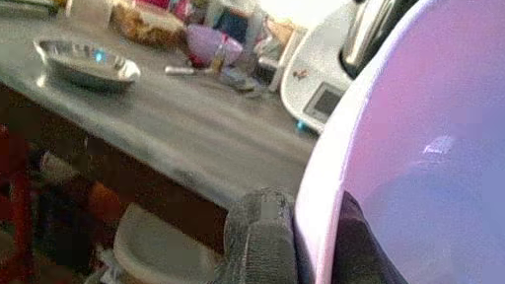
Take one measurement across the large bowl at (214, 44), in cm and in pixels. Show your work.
Real span ≈ 13.0 cm
Edges: (187, 44), (240, 44)
Apparent span = 240 - 187 = 53 px
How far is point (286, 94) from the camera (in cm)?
77.2
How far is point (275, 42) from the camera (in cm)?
97.0
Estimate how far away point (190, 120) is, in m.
0.560
